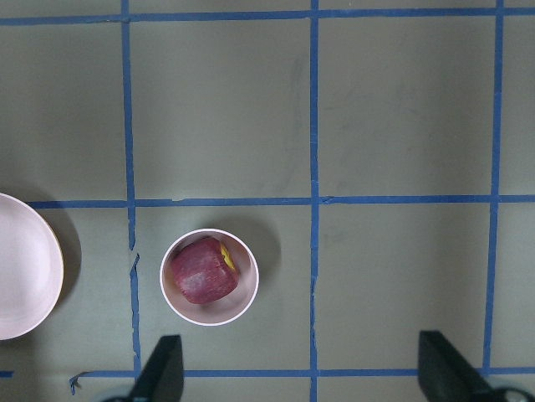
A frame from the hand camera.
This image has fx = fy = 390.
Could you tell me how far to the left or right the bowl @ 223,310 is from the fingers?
Left 7.6 cm.

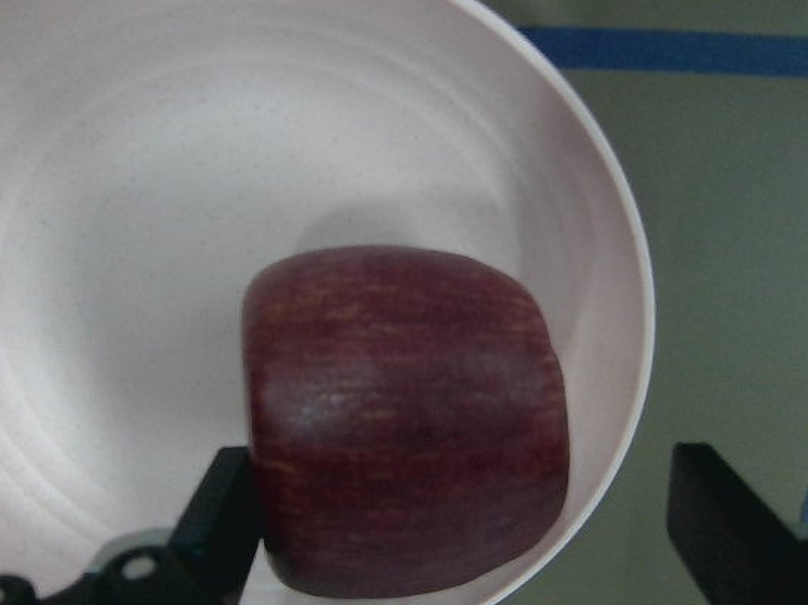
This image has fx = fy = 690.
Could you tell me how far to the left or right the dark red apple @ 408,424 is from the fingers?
Left 1.1 cm.

